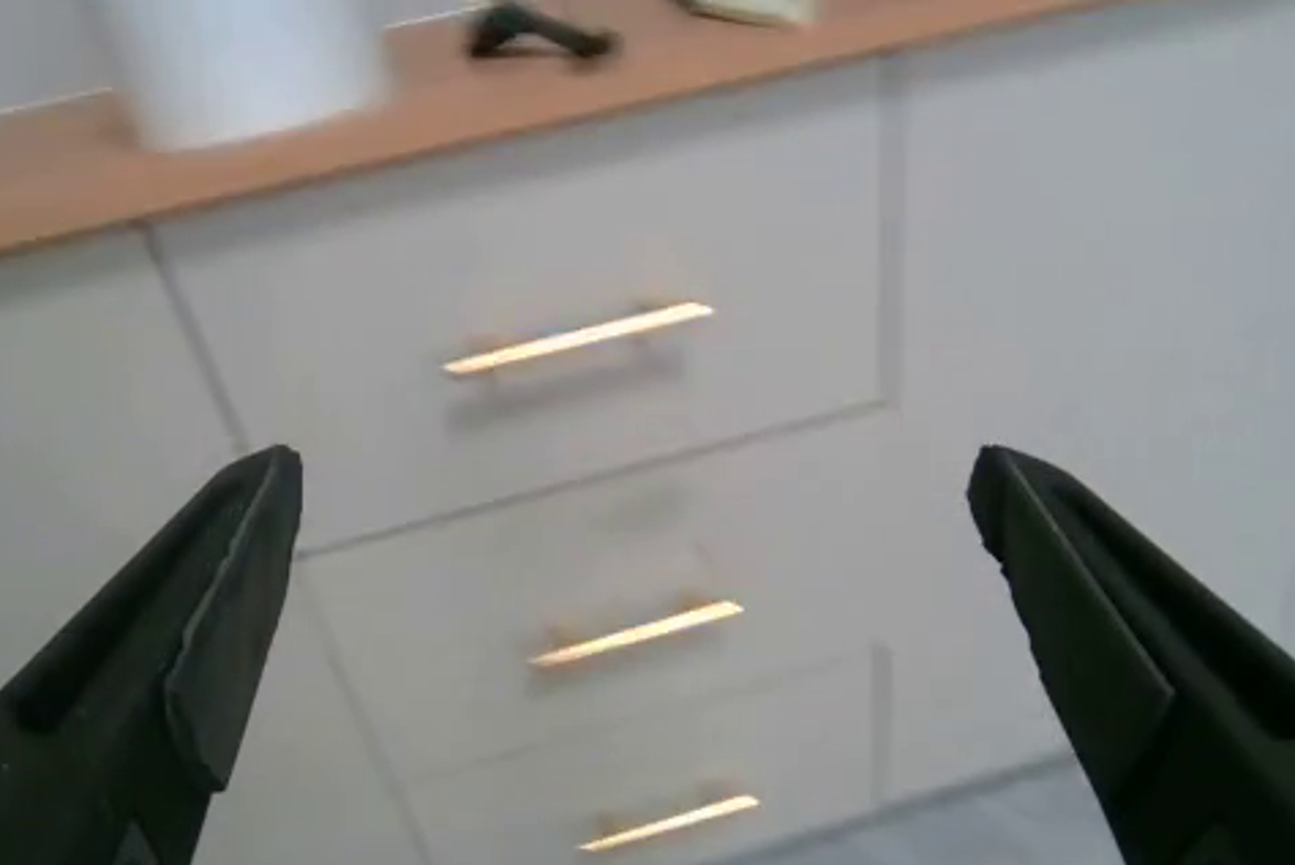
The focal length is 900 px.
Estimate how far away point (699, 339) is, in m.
0.549
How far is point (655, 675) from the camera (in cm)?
70.3
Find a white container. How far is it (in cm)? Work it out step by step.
Location: (227, 55)
Opposite edges: (121, 75), (388, 75)
Span in pixels = 388 - 121 = 267 px
True span ≈ 13.7 cm
Depth = focal length × true span / span in pixels = 900 × 13.7 / 267 = 46.2 cm
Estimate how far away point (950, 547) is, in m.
0.700
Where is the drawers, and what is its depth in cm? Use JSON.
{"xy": [582, 345], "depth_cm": 50.7}
